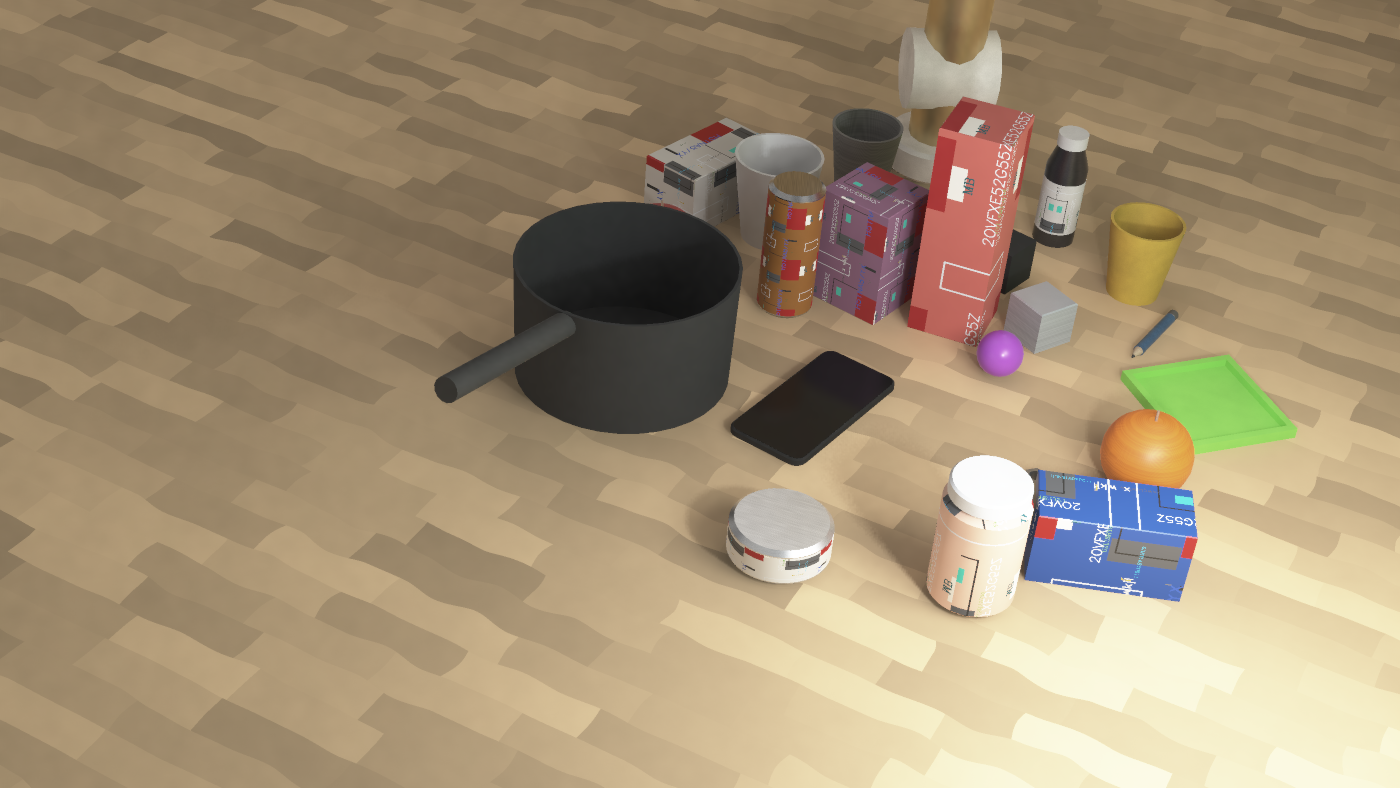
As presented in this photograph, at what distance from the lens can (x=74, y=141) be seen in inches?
79.17

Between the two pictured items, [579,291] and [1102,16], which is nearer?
[579,291]

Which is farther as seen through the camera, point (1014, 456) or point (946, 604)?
point (1014, 456)

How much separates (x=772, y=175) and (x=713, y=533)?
17.25 inches

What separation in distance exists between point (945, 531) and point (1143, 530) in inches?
6.33

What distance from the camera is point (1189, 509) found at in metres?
1.542

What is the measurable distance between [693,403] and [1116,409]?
0.389 metres

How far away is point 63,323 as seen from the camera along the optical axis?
1.752 metres

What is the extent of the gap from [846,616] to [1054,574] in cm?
17.7

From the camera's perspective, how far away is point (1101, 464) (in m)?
1.656

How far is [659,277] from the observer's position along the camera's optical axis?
1.806 m

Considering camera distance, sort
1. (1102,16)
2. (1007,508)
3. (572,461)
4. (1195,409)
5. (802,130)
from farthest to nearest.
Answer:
1. (1102,16)
2. (802,130)
3. (1195,409)
4. (572,461)
5. (1007,508)

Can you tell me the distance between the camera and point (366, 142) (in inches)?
80.77

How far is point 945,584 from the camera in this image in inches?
59.44

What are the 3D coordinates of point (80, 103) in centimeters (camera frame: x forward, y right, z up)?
(207.5, -66.1, 31.0)

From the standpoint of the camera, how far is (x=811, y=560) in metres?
1.527

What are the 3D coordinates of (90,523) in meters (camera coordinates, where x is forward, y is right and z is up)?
(1.539, -0.482, -0.102)
